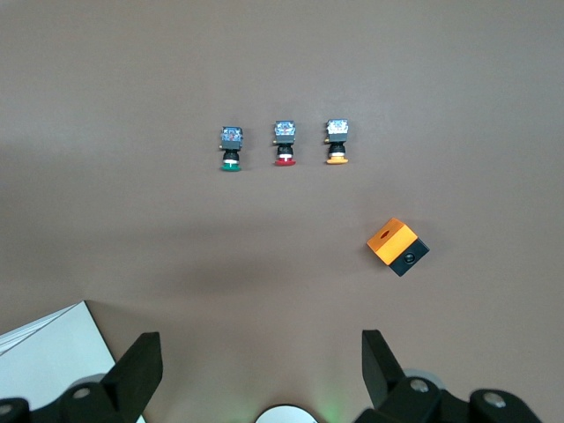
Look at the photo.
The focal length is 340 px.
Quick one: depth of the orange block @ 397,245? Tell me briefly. Seen from the camera, the orange block @ 397,245 lies at a depth of 59.1 centimetres.
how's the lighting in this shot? fairly even, with soft shadows
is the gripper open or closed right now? the gripper is open, with its two fingers spread wide apart.
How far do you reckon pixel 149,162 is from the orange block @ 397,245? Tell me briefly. Taking depth into account, pixel 149,162 and the orange block @ 397,245 are 48.6 centimetres apart.
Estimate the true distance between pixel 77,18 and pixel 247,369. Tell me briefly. The straight-line distance between pixel 77,18 and pixel 247,369 is 75.8 centimetres.
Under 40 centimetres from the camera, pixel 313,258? No
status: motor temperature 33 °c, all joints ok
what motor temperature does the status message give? 33 °c
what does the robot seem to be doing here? probably picking up or arranging small objects
